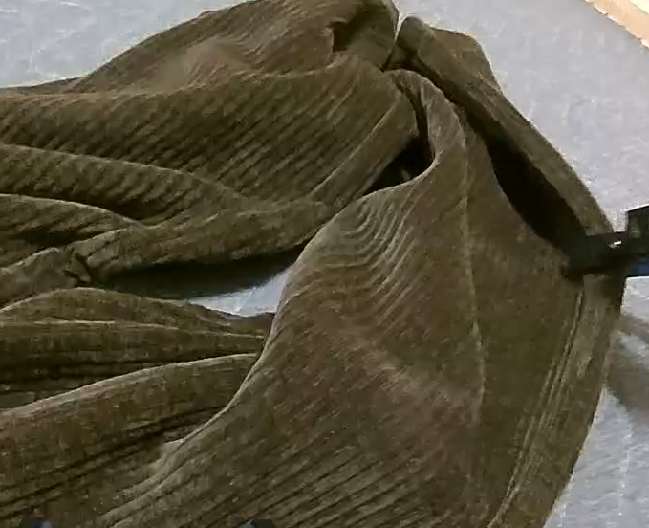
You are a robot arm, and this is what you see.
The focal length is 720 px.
I'm checking: the spot at pixel column 203, row 227 further than 10 cm from the camera?
Answer: Yes
Less than 19 cm from the camera: is that where the spot at pixel column 219, row 335 is?
Answer: No
Is the spot at pixel column 616, row 84 or the spot at pixel column 445, row 104 the nearer one? Reply in plain English.
Answer: The spot at pixel column 445, row 104 is closer.
Can you measure the spot at pixel column 616, row 84 to the spot at pixel column 256, row 277? Report lengths in cm. Roughly is fine. Reply in plain English.
Answer: My estimate is 61 cm.
In three-dimensional space, how far apart are the spot at pixel column 445, row 104 and the spot at pixel column 219, row 335? Report lengths in cm. Roughly is fine. Reply in plain English.
Answer: Straight line: 24 cm.
Of the spot at pixel column 221, row 379 and the spot at pixel column 281, row 193, which lies nearer to the camera? Reply in plain English.
Answer: The spot at pixel column 221, row 379, it seems.
